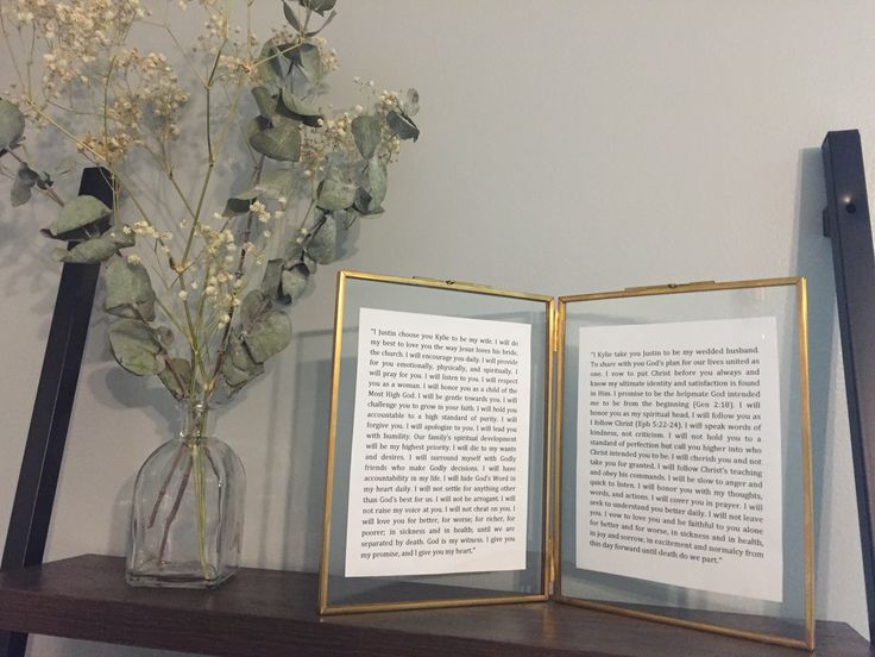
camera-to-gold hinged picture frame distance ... 0.526 metres
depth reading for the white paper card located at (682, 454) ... 0.481 metres
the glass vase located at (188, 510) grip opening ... 0.061 metres
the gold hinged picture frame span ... 0.261 metres
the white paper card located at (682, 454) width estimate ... 0.104 metres
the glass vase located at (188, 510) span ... 0.102 metres
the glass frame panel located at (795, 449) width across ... 0.129 metres
